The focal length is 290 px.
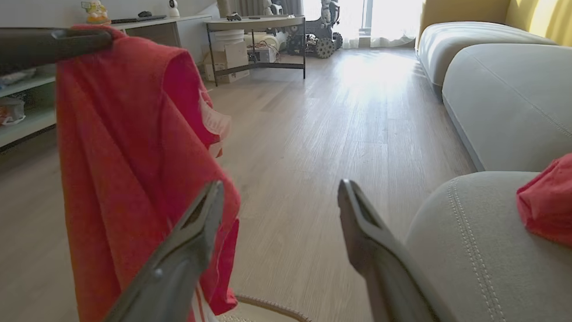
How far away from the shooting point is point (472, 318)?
27.6 centimetres

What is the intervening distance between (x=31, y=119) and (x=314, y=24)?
2.695 m

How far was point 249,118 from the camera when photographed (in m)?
1.647

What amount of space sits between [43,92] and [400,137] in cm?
180.5

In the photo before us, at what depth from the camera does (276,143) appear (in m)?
1.351

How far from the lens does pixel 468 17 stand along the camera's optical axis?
227.3 centimetres

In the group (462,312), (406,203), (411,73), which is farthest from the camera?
(411,73)

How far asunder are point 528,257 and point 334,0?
3.224 meters

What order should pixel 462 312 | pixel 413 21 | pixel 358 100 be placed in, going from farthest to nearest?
pixel 413 21 → pixel 358 100 → pixel 462 312

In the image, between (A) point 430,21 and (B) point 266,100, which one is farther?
(A) point 430,21

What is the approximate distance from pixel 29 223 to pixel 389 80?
2.183 metres

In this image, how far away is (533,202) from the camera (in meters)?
0.292

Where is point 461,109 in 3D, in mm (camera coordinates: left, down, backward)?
(-697, -203, -1155)

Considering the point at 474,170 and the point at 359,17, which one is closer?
the point at 474,170

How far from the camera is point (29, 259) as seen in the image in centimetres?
79.4

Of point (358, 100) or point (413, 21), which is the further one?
point (413, 21)

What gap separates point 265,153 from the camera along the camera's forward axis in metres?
1.261

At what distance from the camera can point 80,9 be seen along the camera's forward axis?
1.721 meters

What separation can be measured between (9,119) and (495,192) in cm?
180.1

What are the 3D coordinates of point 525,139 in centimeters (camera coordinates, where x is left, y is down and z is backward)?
(-55.1, -4.9, -67.2)

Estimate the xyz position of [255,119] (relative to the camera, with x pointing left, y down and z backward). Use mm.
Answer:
(173, -236, -1625)

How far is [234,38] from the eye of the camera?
92.92 inches

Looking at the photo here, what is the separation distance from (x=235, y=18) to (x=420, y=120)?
1.732 m
